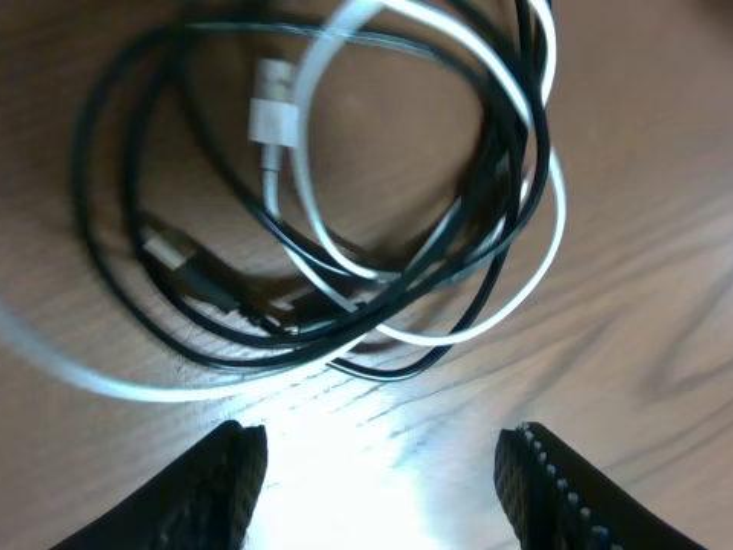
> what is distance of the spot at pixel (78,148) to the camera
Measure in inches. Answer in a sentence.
That's 6.1 inches.
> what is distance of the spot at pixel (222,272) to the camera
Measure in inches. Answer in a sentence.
That's 6.8 inches.
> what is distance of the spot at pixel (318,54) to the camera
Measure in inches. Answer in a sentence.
That's 6.7 inches.
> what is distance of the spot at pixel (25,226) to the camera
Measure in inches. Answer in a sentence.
That's 6.0 inches.
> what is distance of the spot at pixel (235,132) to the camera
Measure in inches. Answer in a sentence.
That's 6.5 inches.
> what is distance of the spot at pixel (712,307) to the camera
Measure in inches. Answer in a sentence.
That's 9.4 inches.
